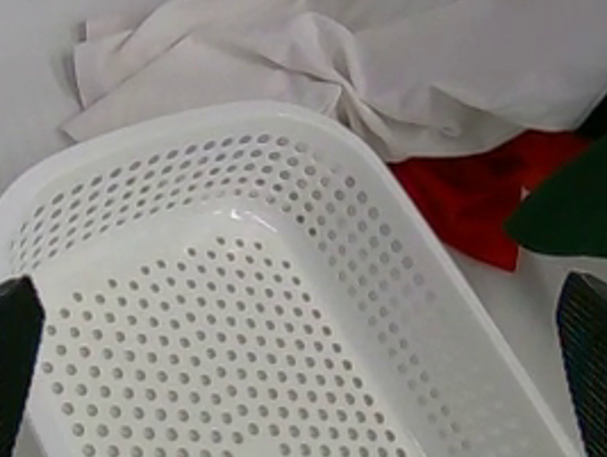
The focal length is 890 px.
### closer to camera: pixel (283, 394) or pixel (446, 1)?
pixel (283, 394)

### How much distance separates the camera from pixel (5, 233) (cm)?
39.9 cm

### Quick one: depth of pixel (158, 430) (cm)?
46.8 cm

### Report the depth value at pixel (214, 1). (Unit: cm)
58.1 cm

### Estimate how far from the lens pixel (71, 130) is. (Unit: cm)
52.4 cm

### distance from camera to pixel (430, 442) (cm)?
52.5 cm

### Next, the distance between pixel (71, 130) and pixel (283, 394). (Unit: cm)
19.8 cm

